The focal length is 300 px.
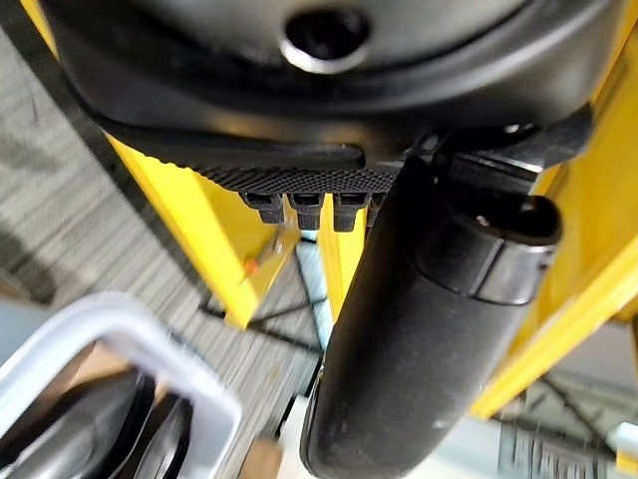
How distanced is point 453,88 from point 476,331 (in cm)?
4.5

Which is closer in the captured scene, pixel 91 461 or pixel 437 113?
pixel 437 113

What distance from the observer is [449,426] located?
7.5 cm

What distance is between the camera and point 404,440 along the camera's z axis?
0.252 feet

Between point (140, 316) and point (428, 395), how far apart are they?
0.323 metres

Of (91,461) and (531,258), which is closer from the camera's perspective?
(531,258)

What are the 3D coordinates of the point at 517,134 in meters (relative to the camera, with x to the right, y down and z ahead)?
(0.032, -0.021, 0.053)

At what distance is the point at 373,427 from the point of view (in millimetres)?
76

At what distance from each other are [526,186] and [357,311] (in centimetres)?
4.2

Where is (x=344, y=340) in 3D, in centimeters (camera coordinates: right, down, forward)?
(0.2, 2.1, 7.4)

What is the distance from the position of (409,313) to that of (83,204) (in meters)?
0.805

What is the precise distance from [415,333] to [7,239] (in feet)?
2.522

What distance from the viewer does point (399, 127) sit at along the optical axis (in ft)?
0.168

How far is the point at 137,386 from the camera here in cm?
39.1

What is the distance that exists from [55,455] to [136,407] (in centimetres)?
9.3

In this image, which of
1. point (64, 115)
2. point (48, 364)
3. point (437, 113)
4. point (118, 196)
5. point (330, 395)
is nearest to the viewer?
point (437, 113)

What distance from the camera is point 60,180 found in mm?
590

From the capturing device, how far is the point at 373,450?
0.264ft

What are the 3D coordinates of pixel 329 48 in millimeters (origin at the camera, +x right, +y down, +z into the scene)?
(-1, -29, 43)

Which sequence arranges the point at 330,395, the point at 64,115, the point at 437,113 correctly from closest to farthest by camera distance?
the point at 437,113 → the point at 330,395 → the point at 64,115

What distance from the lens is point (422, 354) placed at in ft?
0.214

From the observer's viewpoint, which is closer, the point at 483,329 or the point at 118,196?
the point at 483,329

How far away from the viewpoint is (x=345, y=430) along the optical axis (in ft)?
0.258
